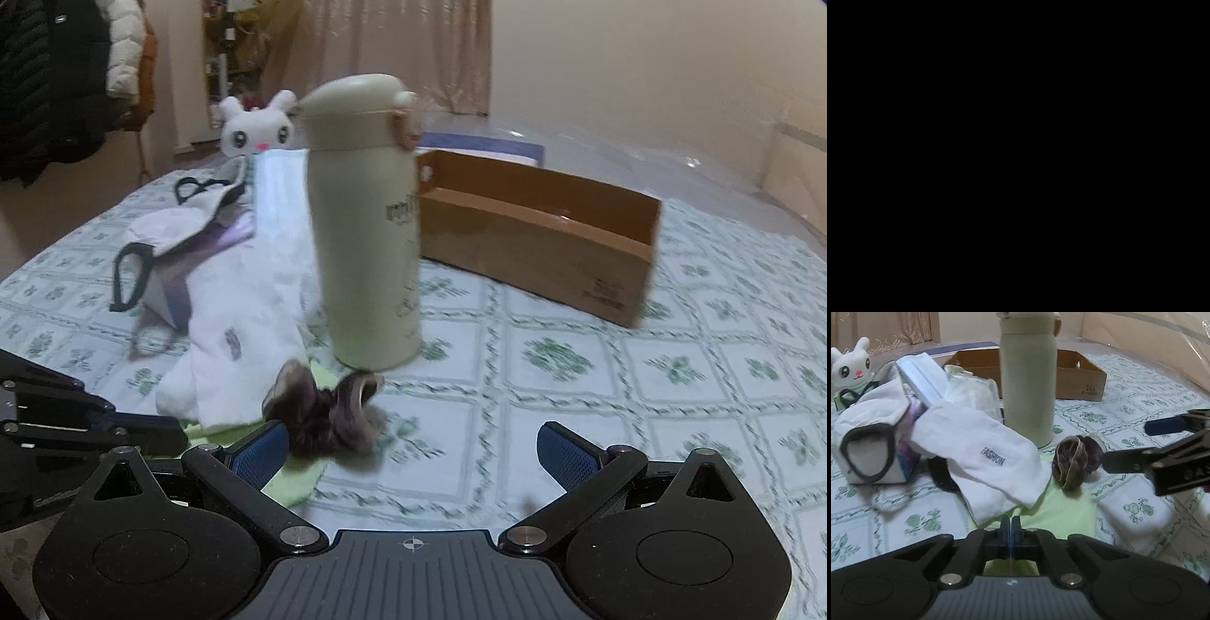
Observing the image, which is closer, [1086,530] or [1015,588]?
[1015,588]

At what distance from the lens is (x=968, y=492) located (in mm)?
174

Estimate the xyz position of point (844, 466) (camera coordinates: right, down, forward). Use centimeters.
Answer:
(-21.1, -0.1, 17.9)

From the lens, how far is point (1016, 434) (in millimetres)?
219

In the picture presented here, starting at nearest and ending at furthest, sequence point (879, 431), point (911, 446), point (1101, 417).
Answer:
point (879, 431), point (911, 446), point (1101, 417)

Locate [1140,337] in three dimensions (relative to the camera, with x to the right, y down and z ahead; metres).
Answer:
(0.860, -0.908, 1.061)

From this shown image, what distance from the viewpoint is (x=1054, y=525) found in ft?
0.574

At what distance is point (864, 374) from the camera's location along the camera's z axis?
0.365 metres

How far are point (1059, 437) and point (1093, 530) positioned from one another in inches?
6.00

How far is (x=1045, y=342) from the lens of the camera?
7.40 inches

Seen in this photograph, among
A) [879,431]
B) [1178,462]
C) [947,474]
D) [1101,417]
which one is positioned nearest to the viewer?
[1178,462]

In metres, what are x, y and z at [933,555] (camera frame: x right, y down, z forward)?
(-0.034, 0.035, 0.070)

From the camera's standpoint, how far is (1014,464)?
0.200 m

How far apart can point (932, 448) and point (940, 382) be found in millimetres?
128

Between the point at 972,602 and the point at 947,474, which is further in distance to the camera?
the point at 947,474

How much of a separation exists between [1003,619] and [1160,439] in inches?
14.21

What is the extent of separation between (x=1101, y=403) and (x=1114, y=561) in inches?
15.21

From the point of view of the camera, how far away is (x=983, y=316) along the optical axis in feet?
3.674

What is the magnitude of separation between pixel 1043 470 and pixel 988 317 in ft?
4.633

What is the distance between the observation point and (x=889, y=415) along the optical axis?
0.565 feet

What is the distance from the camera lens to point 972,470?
18.6 cm

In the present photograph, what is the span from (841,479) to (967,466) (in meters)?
0.197

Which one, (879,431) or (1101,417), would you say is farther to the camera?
(1101,417)
